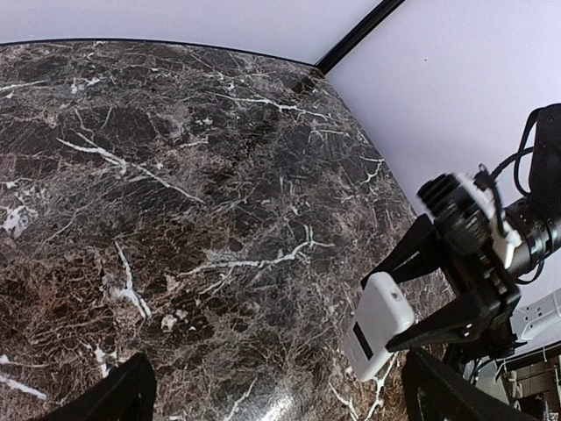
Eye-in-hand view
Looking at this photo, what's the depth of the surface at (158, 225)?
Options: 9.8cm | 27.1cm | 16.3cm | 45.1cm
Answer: 27.1cm
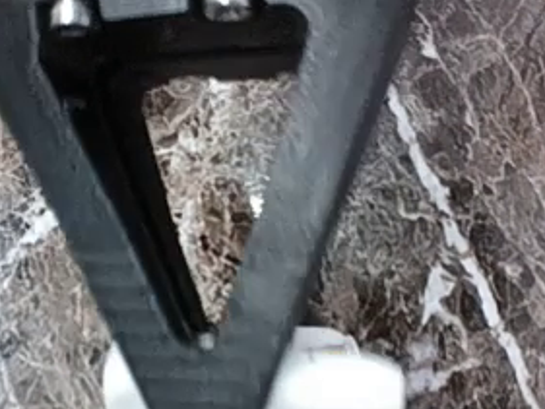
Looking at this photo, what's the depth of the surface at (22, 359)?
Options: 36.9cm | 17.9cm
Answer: 17.9cm
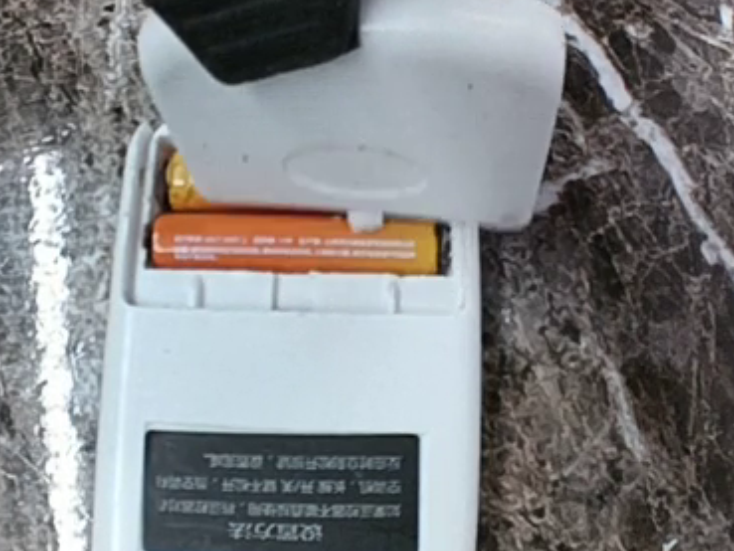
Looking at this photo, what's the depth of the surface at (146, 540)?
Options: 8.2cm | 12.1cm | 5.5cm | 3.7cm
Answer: 8.2cm
